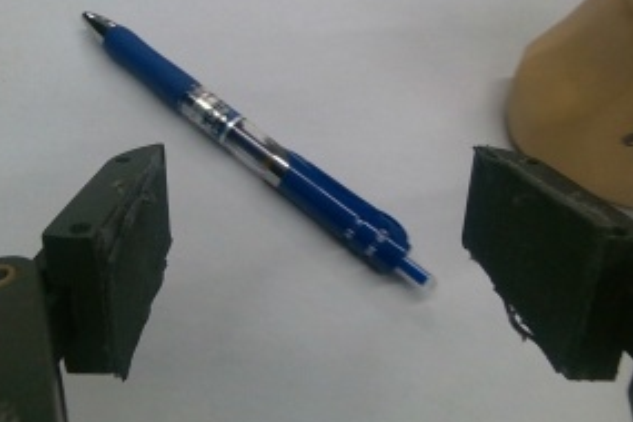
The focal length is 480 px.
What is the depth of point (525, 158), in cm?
9.2
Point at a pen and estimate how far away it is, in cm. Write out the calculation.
Position in the image: (252, 152)
Endpoints: (88, 11), (430, 280)
Span in pixels = √((430 - 88)² + (280 - 11)²) = 435 px
Real span ≈ 14.8 cm
Depth = focal length · real span / span in pixels = 480 · 14.8 / 435 = 16.3 cm
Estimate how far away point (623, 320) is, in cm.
6.9
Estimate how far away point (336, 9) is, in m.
0.22
